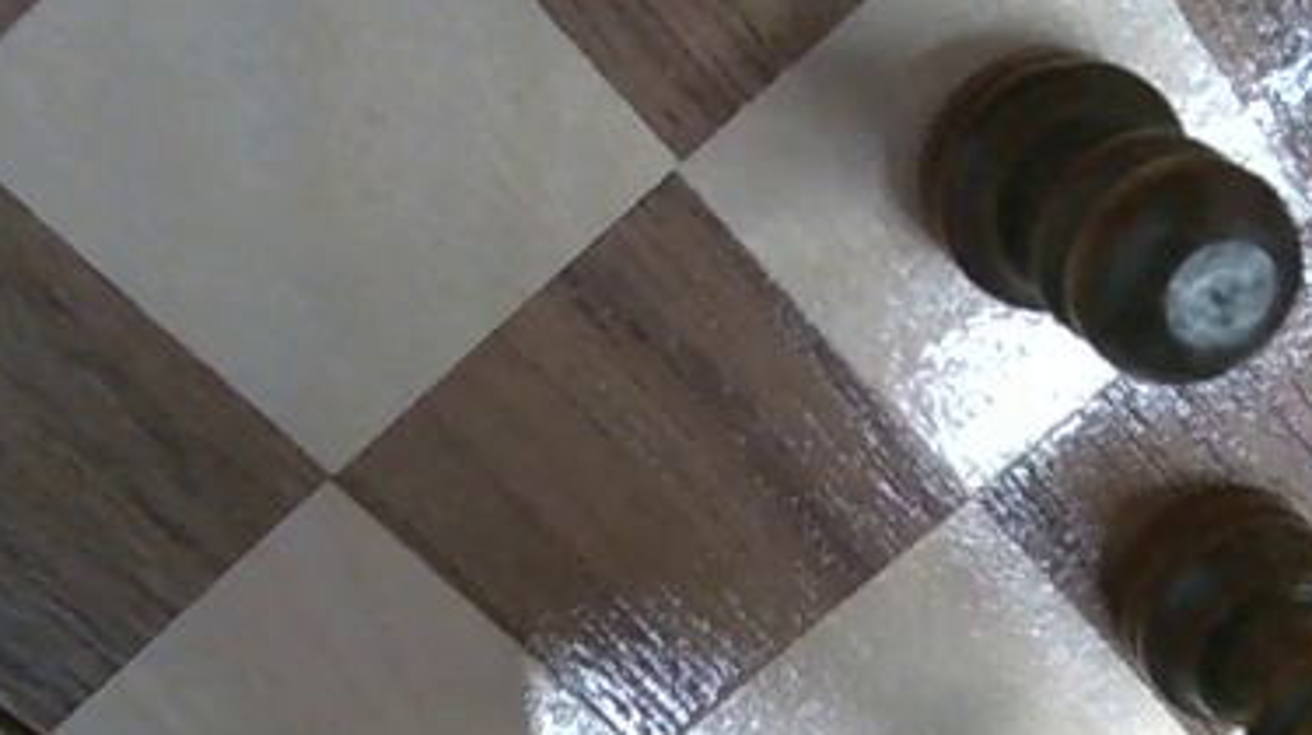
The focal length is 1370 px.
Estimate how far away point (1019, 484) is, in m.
0.095
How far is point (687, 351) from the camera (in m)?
0.088
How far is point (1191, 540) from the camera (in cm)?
9.5
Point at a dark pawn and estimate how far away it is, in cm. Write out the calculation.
Position in the image: (1075, 201)
Opposite edges: (1037, 306), (1181, 135)
Apparent size = sqrt((1181 - 1037)**2 + (306 - 135)**2) = 224 px
Real size ~ 1.1 cm
Depth = focal length * real size / apparent size = 1370 * 1.1 / 224 = 6.7 cm
